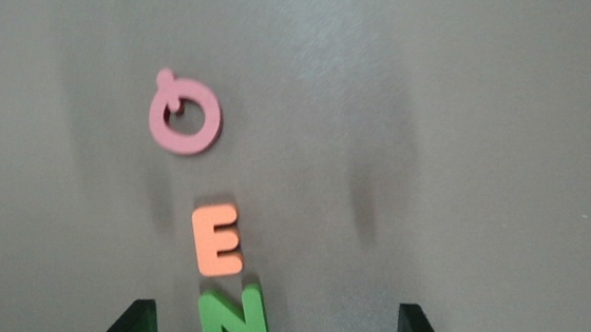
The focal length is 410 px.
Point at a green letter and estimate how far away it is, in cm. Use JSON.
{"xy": [220, 315], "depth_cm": 19.2}
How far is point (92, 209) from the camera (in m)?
0.196
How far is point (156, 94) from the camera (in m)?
0.187
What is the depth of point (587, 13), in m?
0.186
